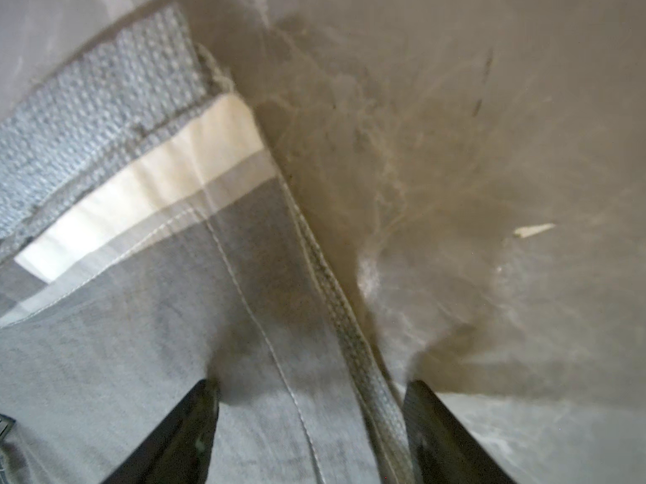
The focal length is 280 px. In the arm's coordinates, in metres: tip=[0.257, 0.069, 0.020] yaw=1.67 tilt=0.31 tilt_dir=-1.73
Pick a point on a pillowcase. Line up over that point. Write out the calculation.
Pillowcase: at (156, 329)
Spot straight below the gripper: (308, 387)
Error right in the image ≈ -0.054 m
Error up in the image ≈ 0.016 m
Image right, in the arm's axes = (cos(yaw), sin(yaw)) = (cos(1.67), sin(1.67)) = (-0.099, 0.995)
Image up, in the arm's axes = (-sin(yaw), cos(yaw)) = (-0.995, -0.099)
Move = error right × image right + error up × image up = -0.054 × (-0.099, 0.995) + 0.016 × (-0.995, -0.099) = (-0.011, -0.055) m
Goal = tip + move = (0.257, 0.069) + (-0.011, -0.055) = (0.246, 0.014) m
Length of the move = √((-0.011)² + (-0.055)²) = 0.056 m
Lined up to begin with (within 0.02 m)? 0.056 ≥ 0.02, so no
